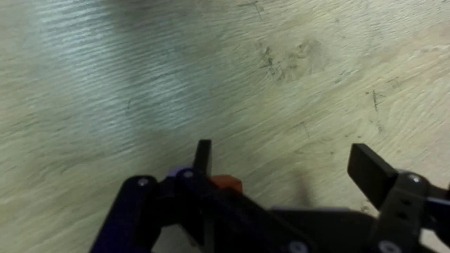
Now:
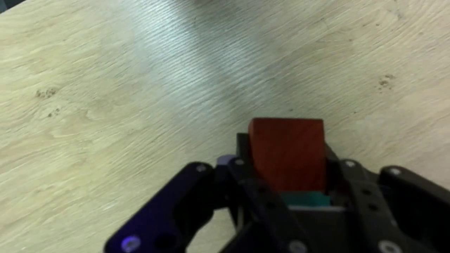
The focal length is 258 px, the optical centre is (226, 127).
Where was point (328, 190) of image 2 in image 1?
on the gripper
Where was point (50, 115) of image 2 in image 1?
out of view
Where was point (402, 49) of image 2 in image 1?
hidden
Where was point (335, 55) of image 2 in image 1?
[315, 170]
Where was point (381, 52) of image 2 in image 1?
hidden
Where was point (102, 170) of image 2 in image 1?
out of view
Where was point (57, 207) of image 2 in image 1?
out of view
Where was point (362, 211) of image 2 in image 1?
on the gripper
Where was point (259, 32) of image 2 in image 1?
[224, 132]
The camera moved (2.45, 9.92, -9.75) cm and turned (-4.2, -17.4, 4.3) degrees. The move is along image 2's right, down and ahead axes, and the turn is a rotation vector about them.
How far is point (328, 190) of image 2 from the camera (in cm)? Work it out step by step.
In image 1: it moves with the camera, so can't triangulate
Depth by eye ≈ 13.5 cm
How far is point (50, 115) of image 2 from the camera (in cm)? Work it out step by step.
In image 1: out of view, so can't triangulate
Depth by eye ≈ 31.8 cm
